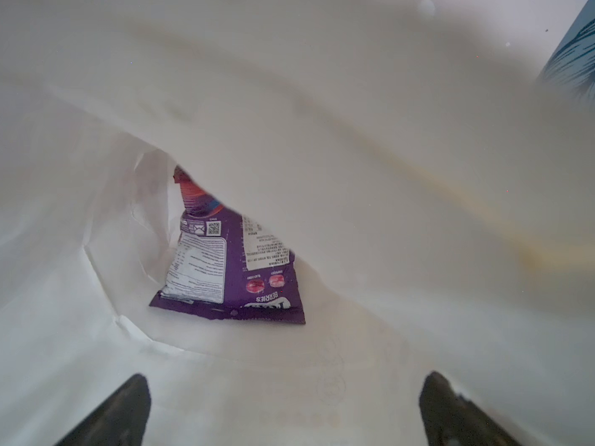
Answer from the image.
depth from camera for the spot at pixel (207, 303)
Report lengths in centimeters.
Along the camera's viewing axis, the spot at pixel (207, 303) is 26.3 centimeters out.

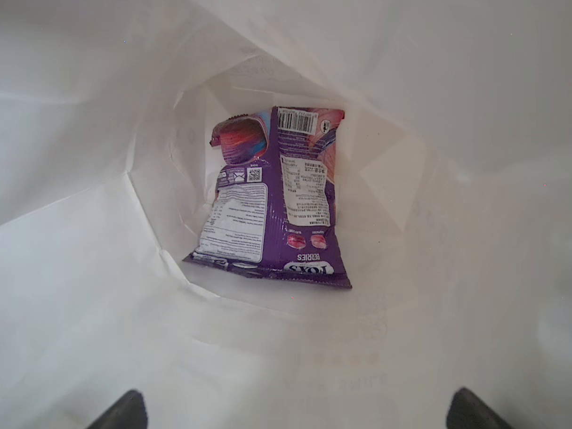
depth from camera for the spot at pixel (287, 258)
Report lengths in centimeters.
Along the camera's viewing axis, the spot at pixel (287, 258) is 27.6 centimeters out.

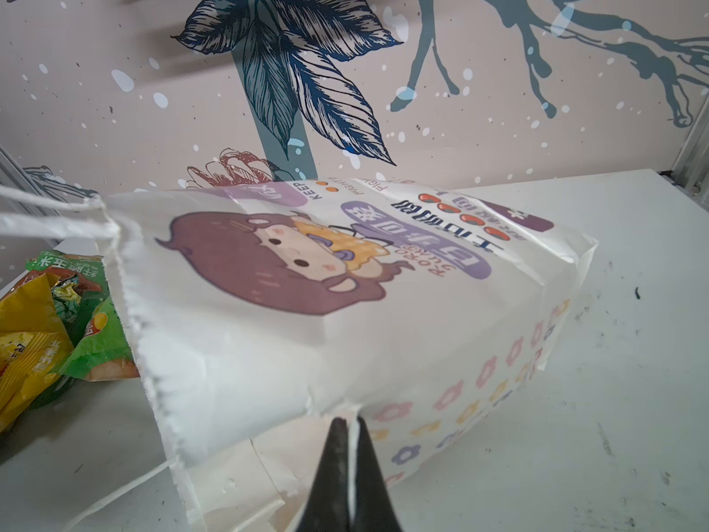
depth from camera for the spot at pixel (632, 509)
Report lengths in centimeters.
Along the camera's viewing axis, the spot at pixel (632, 509) is 20.0 centimeters out.

